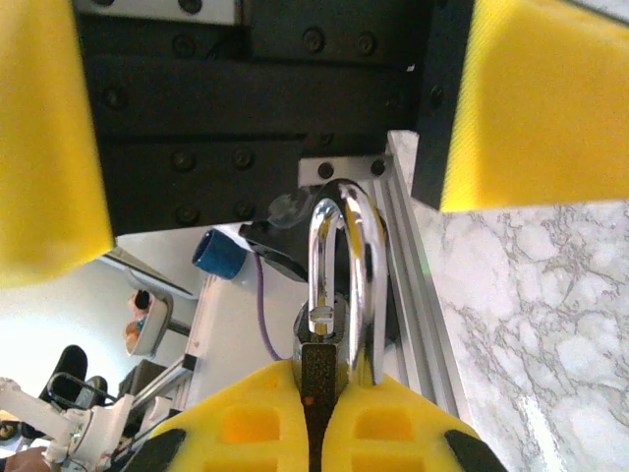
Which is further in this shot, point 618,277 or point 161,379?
point 161,379

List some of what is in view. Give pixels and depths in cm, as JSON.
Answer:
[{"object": "small black padlock", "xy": [321, 359], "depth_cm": 7.6}]

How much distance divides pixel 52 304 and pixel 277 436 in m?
3.23

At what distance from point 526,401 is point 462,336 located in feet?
0.23

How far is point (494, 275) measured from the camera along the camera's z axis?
312 millimetres

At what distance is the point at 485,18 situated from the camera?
8.9 cm

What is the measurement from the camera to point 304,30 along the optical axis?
9.7cm

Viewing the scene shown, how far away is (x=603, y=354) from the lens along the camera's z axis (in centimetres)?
22.6

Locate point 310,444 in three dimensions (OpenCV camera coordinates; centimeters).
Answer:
(-0.1, 4.0, 7.4)

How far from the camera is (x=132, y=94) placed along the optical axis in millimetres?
90

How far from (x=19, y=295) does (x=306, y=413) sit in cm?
326.2

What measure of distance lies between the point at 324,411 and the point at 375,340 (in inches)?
0.66

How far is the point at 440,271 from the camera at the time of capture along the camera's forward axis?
362 millimetres

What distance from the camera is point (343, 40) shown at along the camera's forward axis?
0.10 metres

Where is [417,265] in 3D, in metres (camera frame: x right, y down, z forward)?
(0.105, 0.027, 0.393)

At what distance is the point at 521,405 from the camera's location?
249mm

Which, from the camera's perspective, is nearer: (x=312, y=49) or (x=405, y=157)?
(x=312, y=49)

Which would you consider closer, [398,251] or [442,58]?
[442,58]
